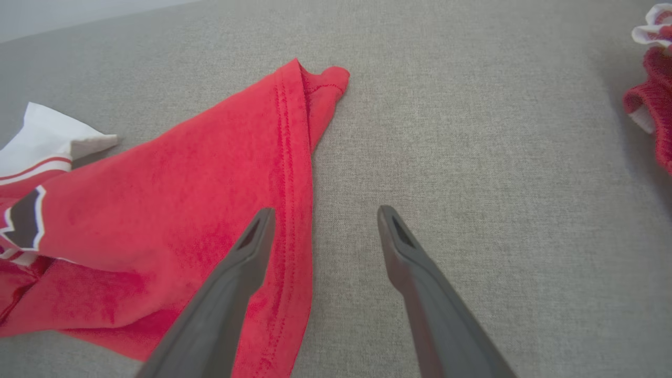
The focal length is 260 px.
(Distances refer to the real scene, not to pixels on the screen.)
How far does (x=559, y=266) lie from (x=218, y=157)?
0.209 meters

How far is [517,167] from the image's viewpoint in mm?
156

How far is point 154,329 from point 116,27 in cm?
33.6

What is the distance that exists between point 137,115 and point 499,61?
289 mm

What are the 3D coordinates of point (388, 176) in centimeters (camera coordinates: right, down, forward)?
(3.4, -2.0, 16.3)

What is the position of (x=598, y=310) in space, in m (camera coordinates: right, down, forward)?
(0.138, 0.054, 0.128)

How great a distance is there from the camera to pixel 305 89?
0.609 feet

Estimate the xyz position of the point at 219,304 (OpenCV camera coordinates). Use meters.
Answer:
(-0.030, 0.025, 0.067)

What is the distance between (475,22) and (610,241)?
7.54 inches

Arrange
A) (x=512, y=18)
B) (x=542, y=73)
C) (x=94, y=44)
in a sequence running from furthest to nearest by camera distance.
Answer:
(x=94, y=44), (x=512, y=18), (x=542, y=73)

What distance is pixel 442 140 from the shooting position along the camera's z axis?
168mm

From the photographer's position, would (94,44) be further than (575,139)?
Yes

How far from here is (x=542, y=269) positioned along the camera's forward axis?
5.40 inches

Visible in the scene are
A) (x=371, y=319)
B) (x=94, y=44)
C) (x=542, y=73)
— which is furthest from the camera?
(x=94, y=44)

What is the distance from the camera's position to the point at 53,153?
0.620ft

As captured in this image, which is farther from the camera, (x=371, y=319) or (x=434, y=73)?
(x=434, y=73)

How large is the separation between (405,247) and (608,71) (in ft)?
0.749

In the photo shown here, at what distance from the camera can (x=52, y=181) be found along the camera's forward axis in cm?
16.5

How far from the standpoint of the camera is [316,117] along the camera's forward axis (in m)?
0.177

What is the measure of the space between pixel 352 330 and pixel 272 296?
0.049 meters

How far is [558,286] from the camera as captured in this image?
13.4cm

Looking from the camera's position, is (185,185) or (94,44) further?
(94,44)

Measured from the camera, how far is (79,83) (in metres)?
0.239
